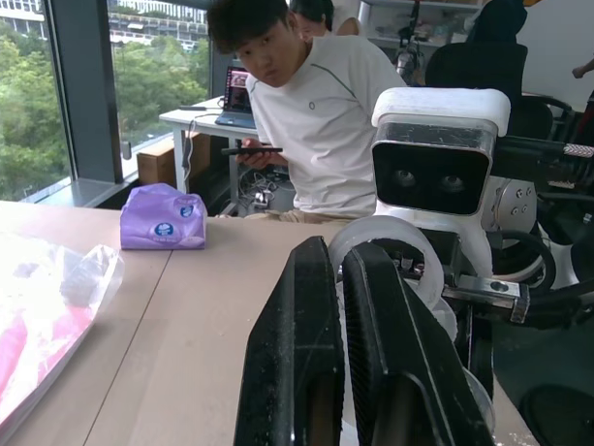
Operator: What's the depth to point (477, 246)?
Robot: 159mm
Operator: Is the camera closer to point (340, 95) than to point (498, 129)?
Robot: nope
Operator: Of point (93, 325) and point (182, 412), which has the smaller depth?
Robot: point (182, 412)
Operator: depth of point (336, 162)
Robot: 942mm
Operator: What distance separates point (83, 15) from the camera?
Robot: 1038mm
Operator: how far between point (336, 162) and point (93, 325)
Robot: 667mm
